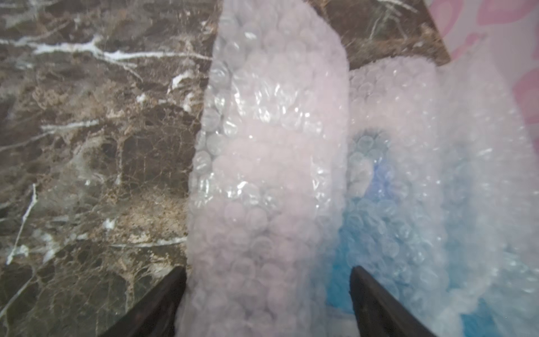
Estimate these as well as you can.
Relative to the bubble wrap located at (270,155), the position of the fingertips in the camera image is lower.
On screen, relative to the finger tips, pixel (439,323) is lower.
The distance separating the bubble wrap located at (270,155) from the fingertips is 6.0 centimetres.
